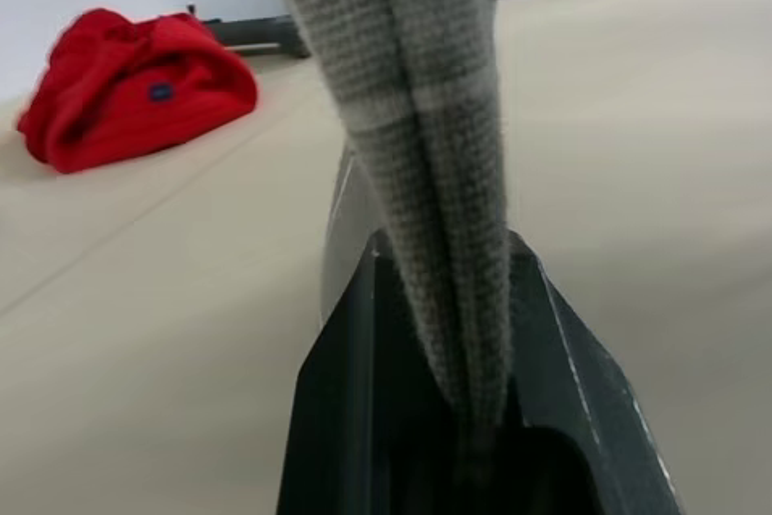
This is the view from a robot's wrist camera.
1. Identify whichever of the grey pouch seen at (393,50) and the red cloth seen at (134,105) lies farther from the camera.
the red cloth
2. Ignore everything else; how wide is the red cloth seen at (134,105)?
approximately 15.4 cm
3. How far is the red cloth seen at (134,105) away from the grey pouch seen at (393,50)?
approximately 41.2 cm
